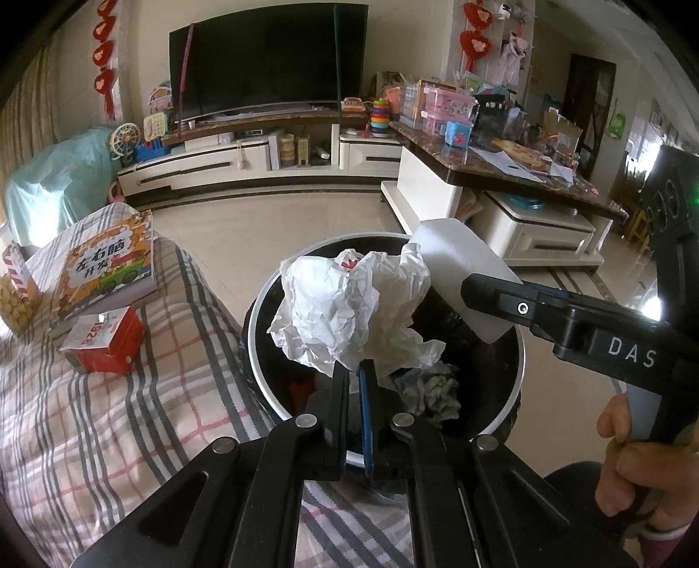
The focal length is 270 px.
Q: Looking at this photo, is the bin at (261, 306) or point (313, 459) farther from where the picture was taken? Format: JSON
A: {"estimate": "bin at (261, 306)"}
Q: Does point (560, 264) lie beyond 90 in of the camera? Format: JSON
A: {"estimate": false}
Q: Compared with point (553, 275), is point (148, 195) closer to the camera? Format: JSON
A: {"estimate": false}
